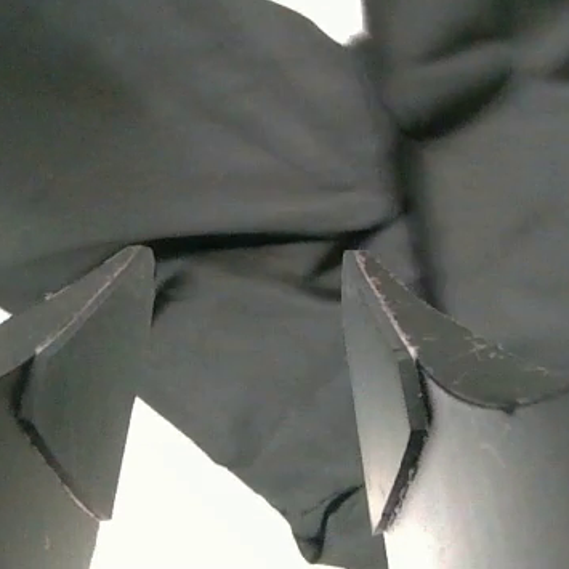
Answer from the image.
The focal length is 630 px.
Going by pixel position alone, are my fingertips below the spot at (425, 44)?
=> Yes
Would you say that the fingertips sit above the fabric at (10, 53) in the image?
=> No
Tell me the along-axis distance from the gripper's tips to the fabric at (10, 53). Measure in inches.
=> 4.4 inches
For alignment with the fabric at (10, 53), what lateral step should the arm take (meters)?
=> Left 0.094 meters
